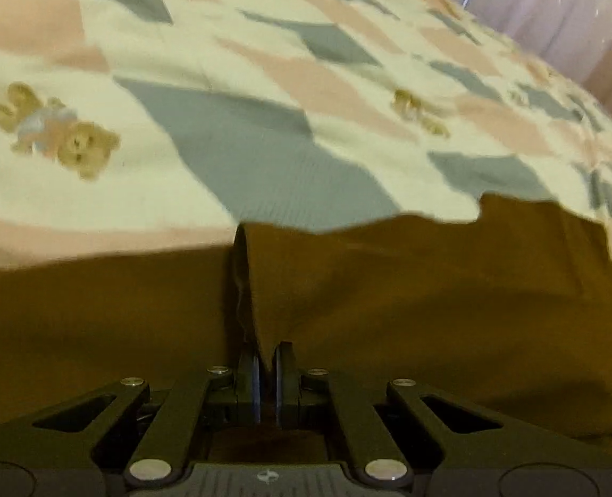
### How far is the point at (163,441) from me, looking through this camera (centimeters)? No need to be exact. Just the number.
6

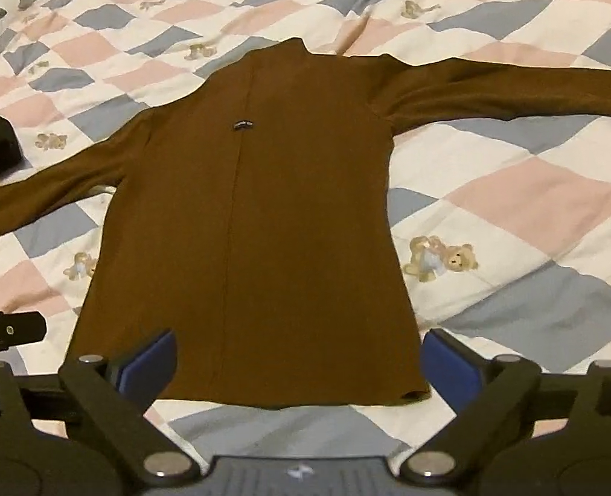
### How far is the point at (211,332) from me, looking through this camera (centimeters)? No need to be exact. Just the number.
47

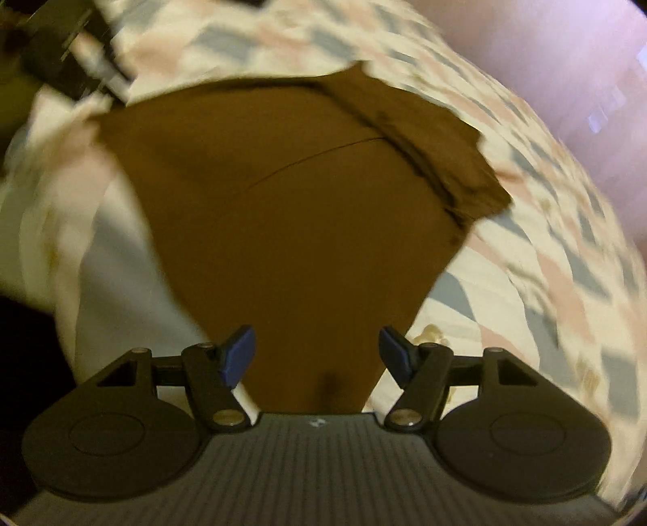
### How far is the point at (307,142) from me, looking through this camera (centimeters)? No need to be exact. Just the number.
33

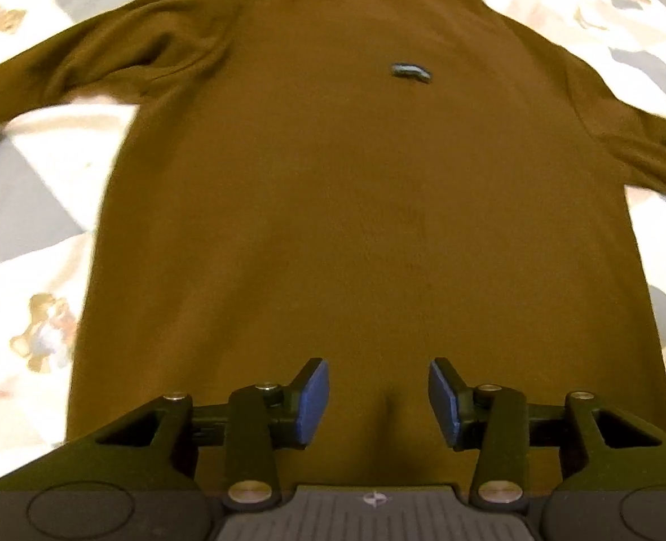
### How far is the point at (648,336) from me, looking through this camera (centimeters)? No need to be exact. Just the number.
27

